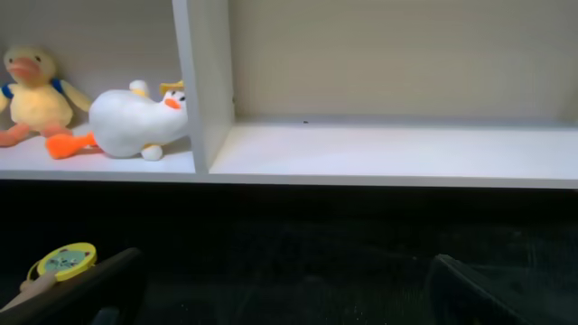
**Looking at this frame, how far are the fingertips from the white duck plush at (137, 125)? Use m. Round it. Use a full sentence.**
The separation between the fingertips and the white duck plush at (137, 125) measures 0.26 m.

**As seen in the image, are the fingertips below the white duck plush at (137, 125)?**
Yes.

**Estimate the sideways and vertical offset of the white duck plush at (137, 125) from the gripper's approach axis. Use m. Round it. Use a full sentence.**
In the end effector's frame, pointing the fingers straight at the white duck plush at (137, 125) calls for a shift of 0.16 m left and 0.03 m down.

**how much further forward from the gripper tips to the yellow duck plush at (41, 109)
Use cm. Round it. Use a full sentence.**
The remaining forward travel before the fingers are even with the yellow duck plush at (41, 109) is 27 cm.

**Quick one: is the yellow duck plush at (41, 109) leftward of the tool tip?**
Yes

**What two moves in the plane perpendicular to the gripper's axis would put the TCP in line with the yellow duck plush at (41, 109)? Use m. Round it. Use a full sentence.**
To center the yellow duck plush at (41, 109) on the tool axis, the gripper moves 0.31 m left and 0.04 m down.

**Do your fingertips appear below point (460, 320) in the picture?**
No.

